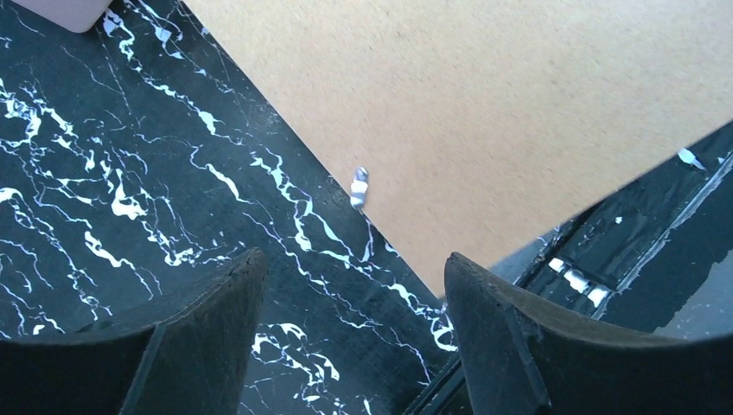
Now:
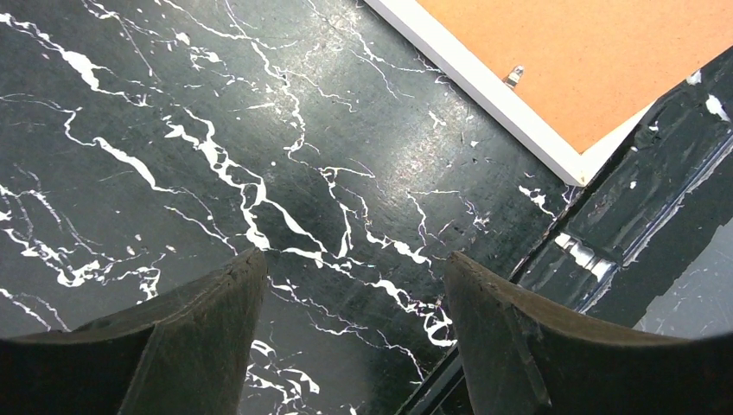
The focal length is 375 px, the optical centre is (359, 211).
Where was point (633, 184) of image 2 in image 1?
[618, 219]
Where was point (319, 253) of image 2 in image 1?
[347, 257]
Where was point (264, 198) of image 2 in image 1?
[310, 211]
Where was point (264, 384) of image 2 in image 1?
[295, 364]
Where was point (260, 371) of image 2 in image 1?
[293, 352]
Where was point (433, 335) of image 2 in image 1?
[439, 339]
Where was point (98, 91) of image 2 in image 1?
[214, 135]
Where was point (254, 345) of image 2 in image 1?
[290, 329]
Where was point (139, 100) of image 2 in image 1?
[237, 141]
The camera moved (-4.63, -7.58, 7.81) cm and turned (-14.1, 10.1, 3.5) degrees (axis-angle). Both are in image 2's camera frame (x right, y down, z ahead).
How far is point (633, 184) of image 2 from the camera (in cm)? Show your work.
Match in image 1: (618, 219)
Lens distortion: small
With the camera's turn undone = (618, 219) rotated by (14.1, -10.1, -3.5) degrees = (533, 116)
Disparity in x = 533 − 633 = -100 px
Pixels from centre = 533 − 359 = 174 px
Depth = (focal length × move right − pixels from centre × move ahead) / disparity = (375 × (-4.63) − 174 × 7.81) / (-100) = (-1736.25 − 1358.94) / (-100) = -3095.19 / (-100) = 31.0 cm
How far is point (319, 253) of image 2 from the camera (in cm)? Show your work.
Match in image 1: (347, 257)
Lens distortion: small
With the camera's turn undone = (347, 257) rotated by (14.1, -10.1, -3.5) degrees = (280, 167)
Disparity in y = 167 − 253 = -86 px
Pixels from centre = 167 − 211 = -44 px
Depth = (focal length × move down − pixels from centre × move ahead) / disparity = (375 × (-7.58) − (-44) × 7.81) / (-86) = (-2842.5 − (-343.64)) / (-86) = -2498.86 / (-86) = 29.1 cm
